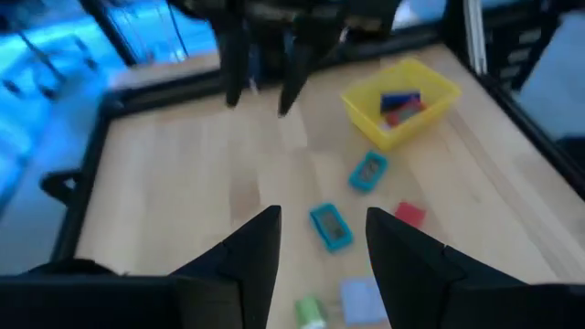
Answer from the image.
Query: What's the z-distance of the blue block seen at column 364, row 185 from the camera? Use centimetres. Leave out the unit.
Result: 42.6
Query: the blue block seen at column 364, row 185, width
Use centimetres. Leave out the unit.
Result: 3.6
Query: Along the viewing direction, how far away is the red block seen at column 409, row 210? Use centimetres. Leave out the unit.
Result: 39.1
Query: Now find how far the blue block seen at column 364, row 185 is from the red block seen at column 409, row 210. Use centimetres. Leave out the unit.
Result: 6.9
